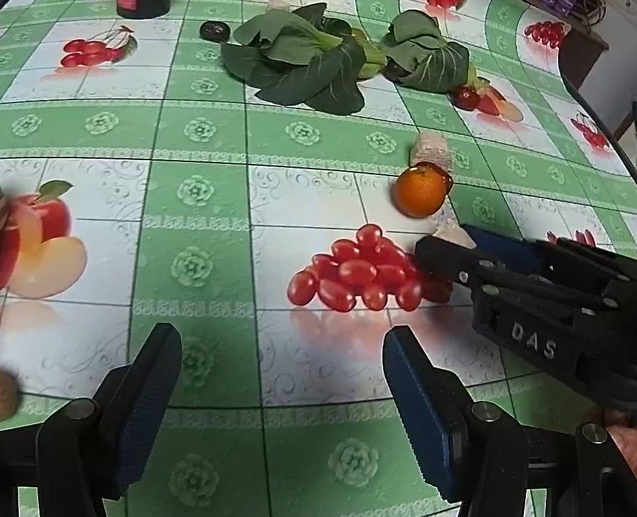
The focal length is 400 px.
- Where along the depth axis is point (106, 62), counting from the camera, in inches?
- about 10.3 inches
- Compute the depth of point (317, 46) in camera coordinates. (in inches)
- about 11.3 inches
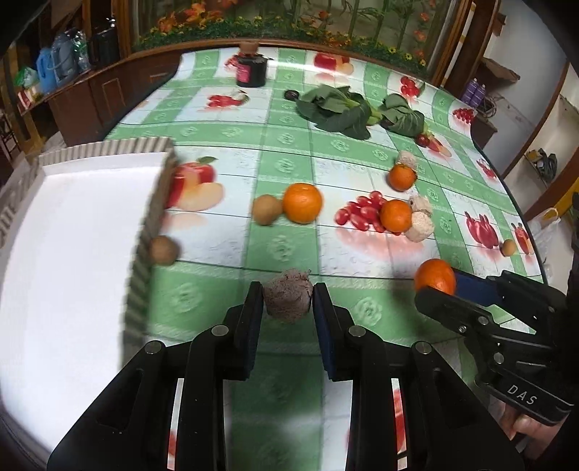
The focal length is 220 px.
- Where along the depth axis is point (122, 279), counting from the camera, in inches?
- about 5.4 inches
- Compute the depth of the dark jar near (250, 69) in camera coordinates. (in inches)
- about 12.2 inches
